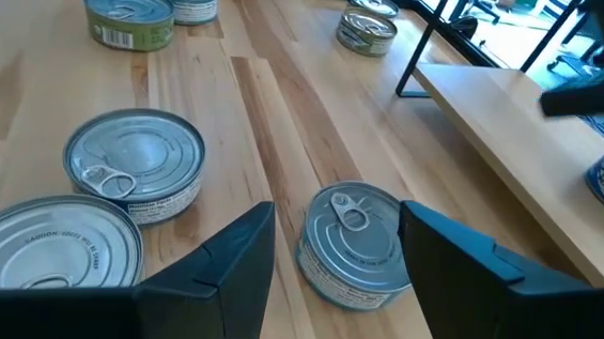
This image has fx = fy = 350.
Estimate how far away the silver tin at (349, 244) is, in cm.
23.9
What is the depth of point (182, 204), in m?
0.232
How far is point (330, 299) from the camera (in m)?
0.220
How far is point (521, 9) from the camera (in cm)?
387.4
